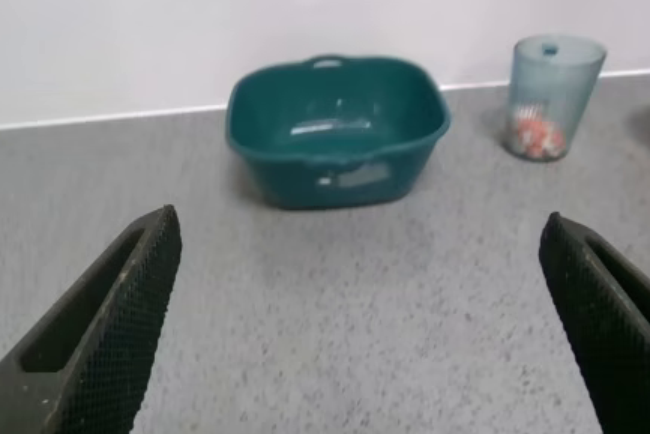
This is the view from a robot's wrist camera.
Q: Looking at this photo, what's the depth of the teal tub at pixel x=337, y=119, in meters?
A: 0.583
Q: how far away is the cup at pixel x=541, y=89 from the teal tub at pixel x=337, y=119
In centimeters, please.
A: 22.5
